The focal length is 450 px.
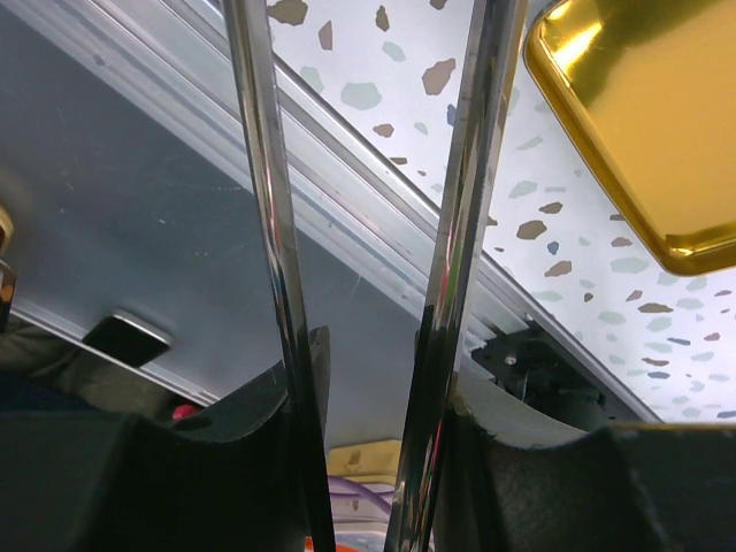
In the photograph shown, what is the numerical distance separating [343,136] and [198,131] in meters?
0.089

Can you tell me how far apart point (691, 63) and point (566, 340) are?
0.222m

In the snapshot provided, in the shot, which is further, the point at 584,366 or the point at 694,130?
the point at 584,366

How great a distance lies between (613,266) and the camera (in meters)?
0.282

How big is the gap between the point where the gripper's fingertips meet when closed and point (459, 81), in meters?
0.134

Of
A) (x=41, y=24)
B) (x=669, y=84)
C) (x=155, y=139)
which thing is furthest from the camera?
(x=155, y=139)

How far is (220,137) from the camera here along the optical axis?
0.266 meters

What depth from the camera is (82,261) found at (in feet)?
1.395

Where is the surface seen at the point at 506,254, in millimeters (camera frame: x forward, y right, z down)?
(297, 85, -19)

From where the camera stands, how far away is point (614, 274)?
288 millimetres

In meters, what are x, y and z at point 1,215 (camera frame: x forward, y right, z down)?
(0.374, -0.314, -0.056)

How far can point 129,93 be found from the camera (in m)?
0.255

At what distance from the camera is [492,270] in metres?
0.311

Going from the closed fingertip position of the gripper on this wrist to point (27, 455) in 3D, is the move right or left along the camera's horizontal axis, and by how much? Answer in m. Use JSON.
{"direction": "left", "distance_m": 0.024}

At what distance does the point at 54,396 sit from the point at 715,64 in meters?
0.958

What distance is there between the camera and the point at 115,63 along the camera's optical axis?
0.793 ft

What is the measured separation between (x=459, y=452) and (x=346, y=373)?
17.06 inches

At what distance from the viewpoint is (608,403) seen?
41.1 centimetres

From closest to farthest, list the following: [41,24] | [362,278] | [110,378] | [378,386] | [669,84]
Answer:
[669,84], [41,24], [362,278], [378,386], [110,378]

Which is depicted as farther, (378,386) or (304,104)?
(378,386)

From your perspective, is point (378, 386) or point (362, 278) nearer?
point (362, 278)

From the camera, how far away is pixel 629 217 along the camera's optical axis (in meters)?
0.233

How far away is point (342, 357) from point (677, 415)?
1.055 feet

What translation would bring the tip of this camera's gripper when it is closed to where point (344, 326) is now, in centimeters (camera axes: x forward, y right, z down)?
(26.0, -2.8, 2.1)

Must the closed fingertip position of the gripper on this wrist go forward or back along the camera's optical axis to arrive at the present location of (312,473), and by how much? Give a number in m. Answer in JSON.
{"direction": "back", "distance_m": 0.057}

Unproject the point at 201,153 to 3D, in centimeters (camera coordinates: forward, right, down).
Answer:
(28.0, -10.9, -8.0)

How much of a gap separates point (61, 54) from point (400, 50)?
0.188 metres
